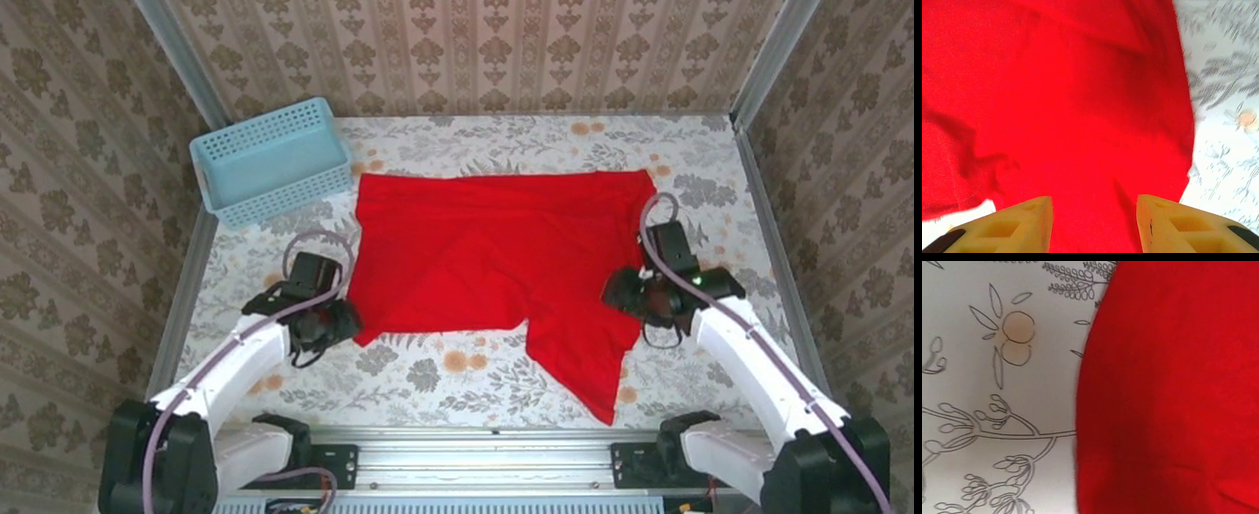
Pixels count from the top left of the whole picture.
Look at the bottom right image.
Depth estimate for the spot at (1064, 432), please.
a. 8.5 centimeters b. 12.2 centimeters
b. 12.2 centimeters
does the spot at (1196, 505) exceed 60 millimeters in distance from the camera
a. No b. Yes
b. Yes
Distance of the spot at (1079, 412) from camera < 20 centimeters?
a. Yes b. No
a. Yes
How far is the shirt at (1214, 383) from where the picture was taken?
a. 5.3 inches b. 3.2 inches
a. 5.3 inches
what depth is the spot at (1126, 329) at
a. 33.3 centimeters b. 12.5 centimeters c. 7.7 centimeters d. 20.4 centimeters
b. 12.5 centimeters
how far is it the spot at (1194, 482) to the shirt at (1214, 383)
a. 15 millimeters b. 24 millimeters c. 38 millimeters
c. 38 millimeters
